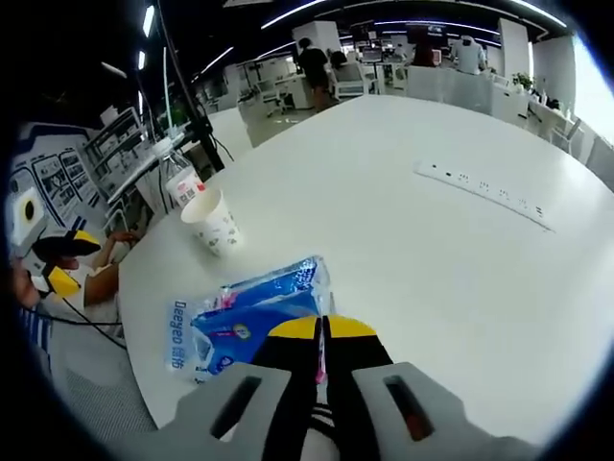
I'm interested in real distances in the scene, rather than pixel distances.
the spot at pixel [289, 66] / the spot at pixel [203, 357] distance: 512.4 centimeters
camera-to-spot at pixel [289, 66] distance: 358.7 centimeters
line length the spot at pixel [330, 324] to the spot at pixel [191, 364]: 18.8 centimeters
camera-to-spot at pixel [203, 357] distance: 15.5 centimeters
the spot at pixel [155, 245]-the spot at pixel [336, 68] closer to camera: the spot at pixel [155, 245]
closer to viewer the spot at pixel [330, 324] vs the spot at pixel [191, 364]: the spot at pixel [330, 324]
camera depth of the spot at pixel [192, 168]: 25.8 centimeters
